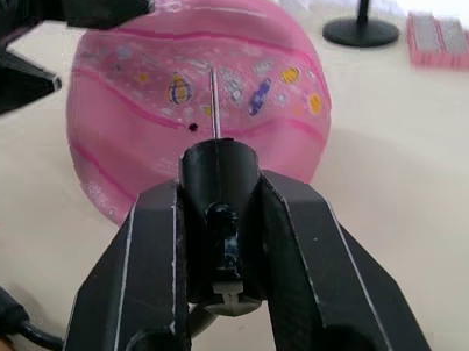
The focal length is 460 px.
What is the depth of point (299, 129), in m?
0.241
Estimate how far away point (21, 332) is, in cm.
25.5
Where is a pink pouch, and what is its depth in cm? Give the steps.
Location: (139, 100)
Edges: (68, 122), (320, 67)
Size in the image = sqrt((320 - 68)^2 + (122 - 67)^2) = 258 px
Real size ≈ 15.6 cm
Depth = focal length * real size / size in the image = 460 * 15.6 / 258 = 27.8 cm
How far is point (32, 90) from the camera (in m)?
0.161
